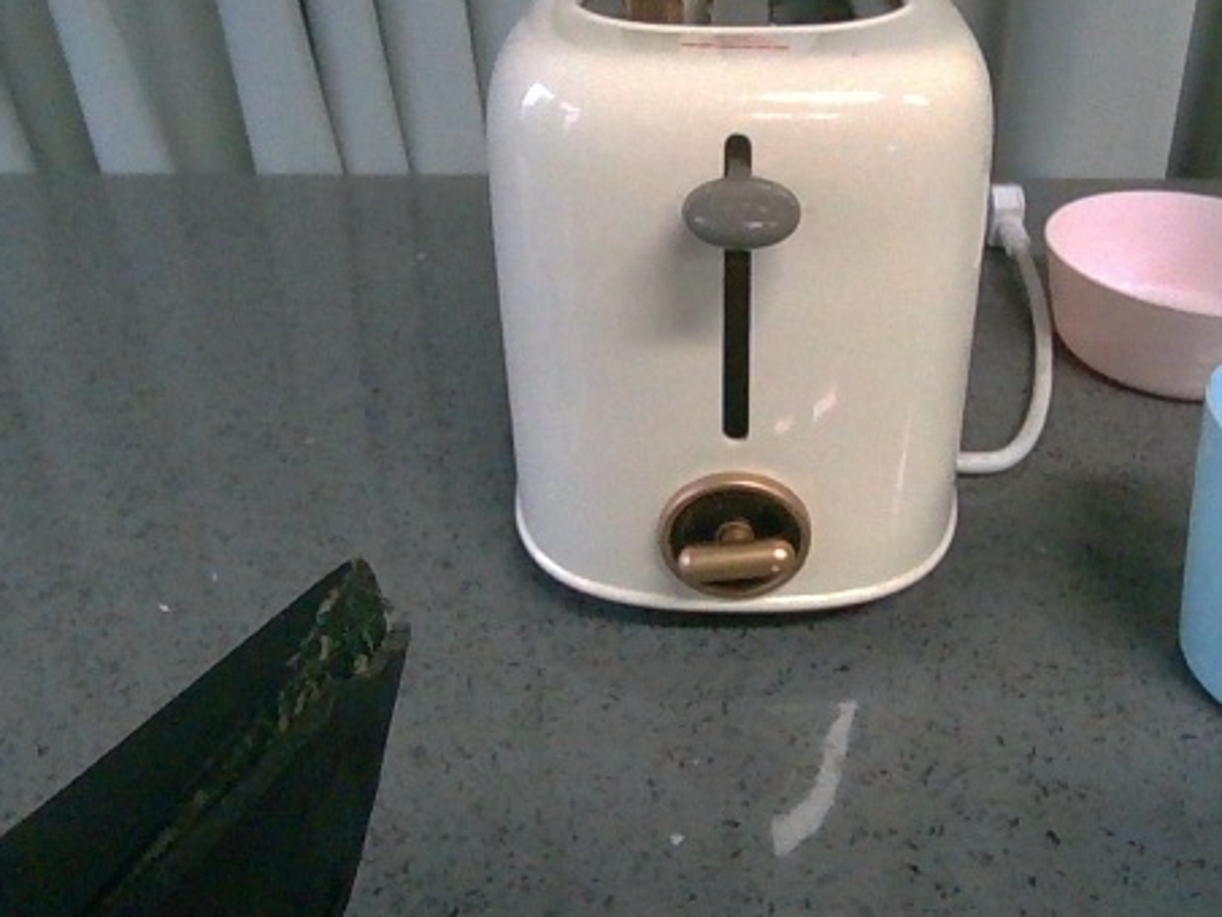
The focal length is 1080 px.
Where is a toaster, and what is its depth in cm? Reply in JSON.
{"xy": [739, 198], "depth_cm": 22.2}
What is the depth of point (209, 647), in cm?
30.4
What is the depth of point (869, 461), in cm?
27.5
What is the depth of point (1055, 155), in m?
0.625
